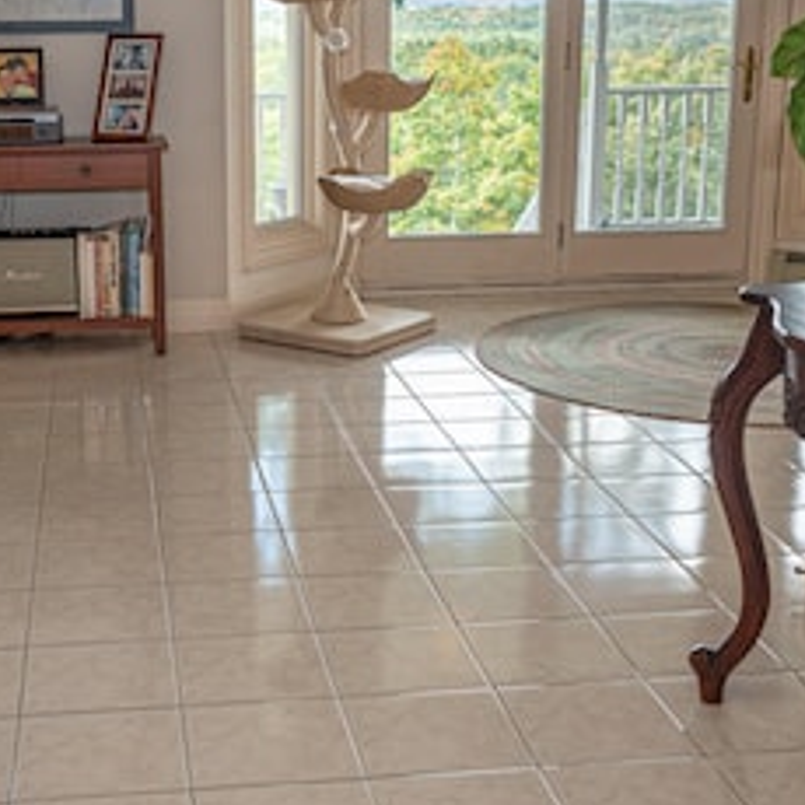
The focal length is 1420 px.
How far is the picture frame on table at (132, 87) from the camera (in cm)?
509.4
